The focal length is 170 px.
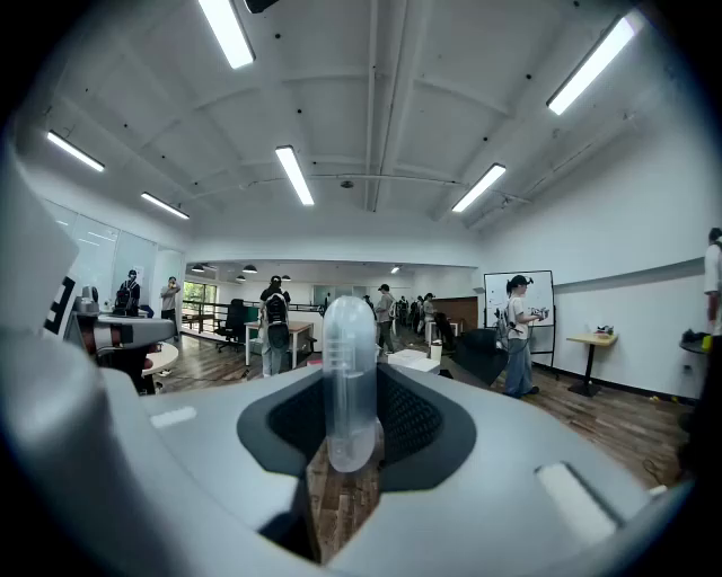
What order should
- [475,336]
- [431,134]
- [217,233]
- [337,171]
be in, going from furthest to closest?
1. [217,233]
2. [337,171]
3. [431,134]
4. [475,336]

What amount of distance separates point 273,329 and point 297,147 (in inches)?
109.28

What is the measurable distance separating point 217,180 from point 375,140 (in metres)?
3.375

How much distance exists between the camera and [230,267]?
235.17 inches

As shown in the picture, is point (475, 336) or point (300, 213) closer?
point (475, 336)

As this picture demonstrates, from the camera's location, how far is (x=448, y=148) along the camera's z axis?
1946 millimetres

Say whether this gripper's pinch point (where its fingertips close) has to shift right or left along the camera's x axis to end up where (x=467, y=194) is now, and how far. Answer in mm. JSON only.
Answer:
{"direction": "right", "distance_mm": 1548}

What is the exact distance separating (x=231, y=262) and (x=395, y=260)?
4059mm

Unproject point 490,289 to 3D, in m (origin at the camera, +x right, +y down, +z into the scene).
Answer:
(2.072, 0.096, 2.378)

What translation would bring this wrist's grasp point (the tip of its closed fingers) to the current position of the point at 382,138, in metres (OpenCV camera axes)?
(0.291, -2.010, 1.771)

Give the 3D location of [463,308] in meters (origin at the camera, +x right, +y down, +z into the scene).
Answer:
(2.953, 0.733, 4.528)

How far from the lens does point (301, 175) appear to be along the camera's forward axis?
1.906m

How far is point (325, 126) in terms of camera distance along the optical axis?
1.820 m

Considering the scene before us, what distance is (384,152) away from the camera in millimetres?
2088

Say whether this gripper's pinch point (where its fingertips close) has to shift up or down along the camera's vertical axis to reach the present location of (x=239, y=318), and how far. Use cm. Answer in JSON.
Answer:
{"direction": "down", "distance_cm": 72.4}

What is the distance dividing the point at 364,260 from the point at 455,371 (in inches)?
115.33

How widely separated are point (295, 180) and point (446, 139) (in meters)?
2.162

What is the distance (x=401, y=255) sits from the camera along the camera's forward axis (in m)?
3.688

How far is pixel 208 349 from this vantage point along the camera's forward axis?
2.758 meters

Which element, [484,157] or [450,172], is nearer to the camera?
[484,157]

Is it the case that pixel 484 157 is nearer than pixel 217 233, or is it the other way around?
pixel 484 157

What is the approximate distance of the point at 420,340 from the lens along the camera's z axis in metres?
4.823

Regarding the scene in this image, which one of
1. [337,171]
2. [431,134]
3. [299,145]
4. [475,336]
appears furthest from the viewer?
[337,171]

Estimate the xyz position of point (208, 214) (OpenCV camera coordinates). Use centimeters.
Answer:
(-442.7, -197.6, 372.0)

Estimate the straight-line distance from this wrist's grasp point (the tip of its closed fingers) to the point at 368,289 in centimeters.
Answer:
620.6

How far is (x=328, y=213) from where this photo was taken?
3.754m

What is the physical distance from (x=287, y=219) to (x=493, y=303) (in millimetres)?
4527
